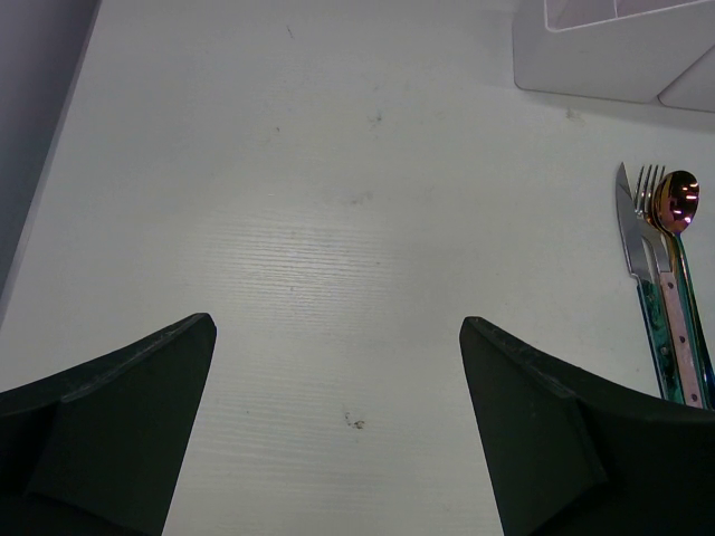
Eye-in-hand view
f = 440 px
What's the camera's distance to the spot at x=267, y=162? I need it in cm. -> 39.0 centimeters or so.
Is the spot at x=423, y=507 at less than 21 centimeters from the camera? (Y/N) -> N
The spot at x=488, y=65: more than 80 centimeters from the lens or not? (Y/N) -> N
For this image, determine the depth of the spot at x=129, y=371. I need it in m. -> It's about 0.095 meters away.
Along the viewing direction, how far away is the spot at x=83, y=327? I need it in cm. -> The depth is 34.0 centimeters.
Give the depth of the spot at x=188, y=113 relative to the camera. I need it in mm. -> Close to 401 millimeters.
